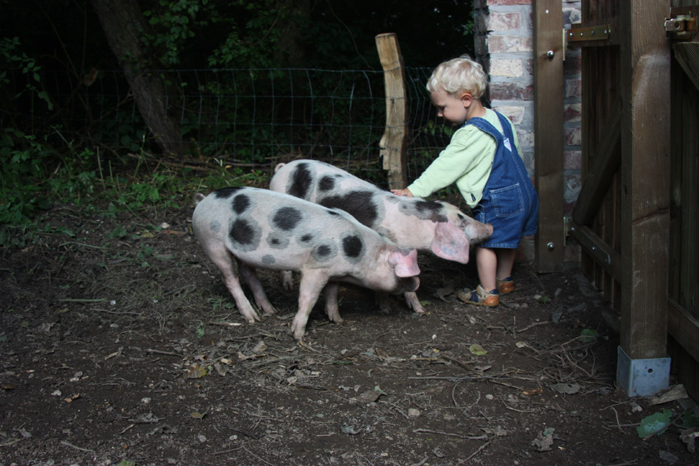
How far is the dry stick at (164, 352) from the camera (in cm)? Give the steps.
Edge pixels: (145, 350), (179, 354)
Physical size: about 18.9 cm
Apparent size = sqrt((179 - 145)^2 + (354 - 350)^2) = 34 px
Focal length: about 660 px
Distance from the camera = focal length * physical size / apparent size = 660 * 18.9 / 34 = 366.9 cm
